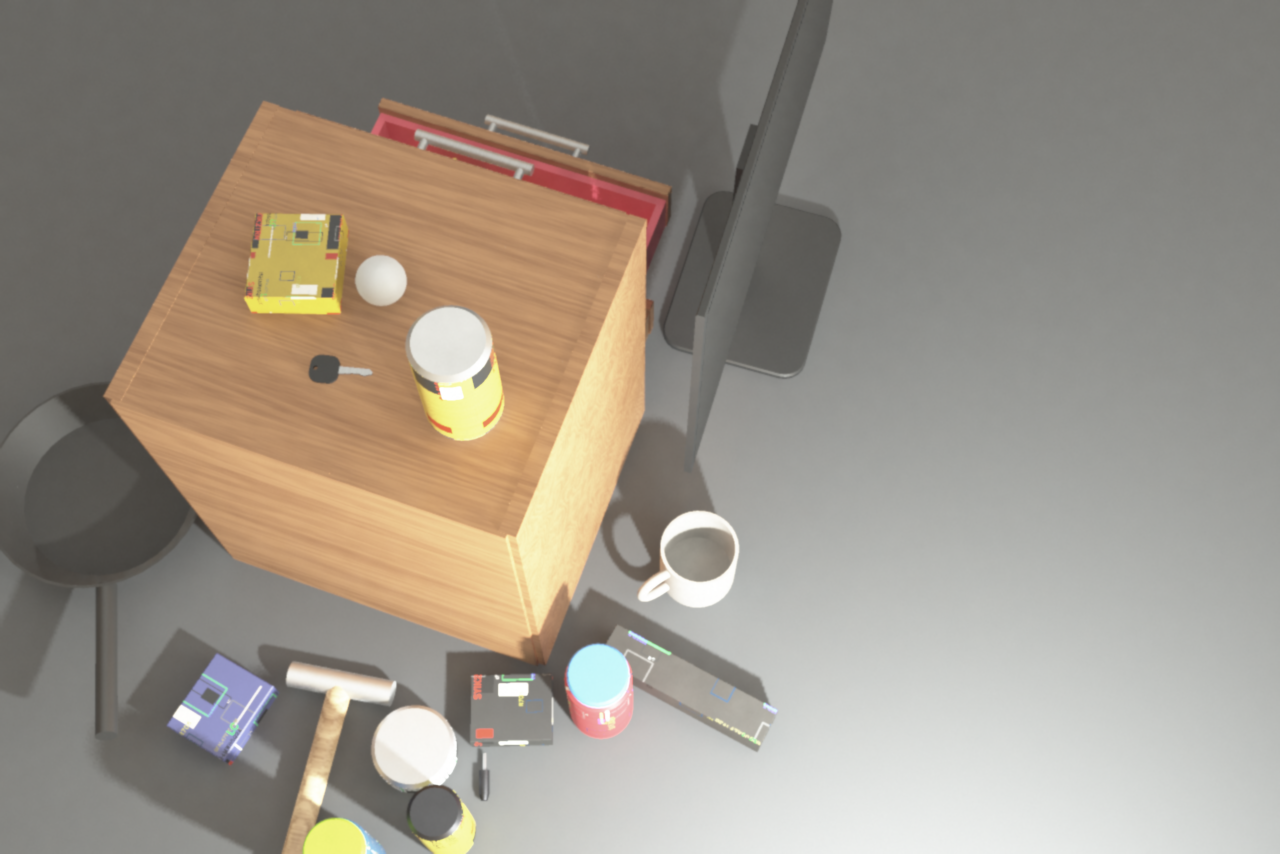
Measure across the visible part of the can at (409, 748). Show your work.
Physical size ≈ 8.4 cm
Opposite edges: (374, 762), (453, 733)
Size in pixels = √((453 − 374)² + (762 − 733)²) = 84 px
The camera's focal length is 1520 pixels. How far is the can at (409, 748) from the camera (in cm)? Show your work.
Distance = focal length × physical size / size in pixels = 1520 × 8.4 / 84 = 152.0 cm
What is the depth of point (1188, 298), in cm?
178.4
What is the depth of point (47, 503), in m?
1.678
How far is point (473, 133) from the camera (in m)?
1.585
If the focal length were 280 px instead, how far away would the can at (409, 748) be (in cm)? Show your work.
Distance = focal length × physical size / size in pixels = 280 × 8.4 / 84 = 28.0 cm
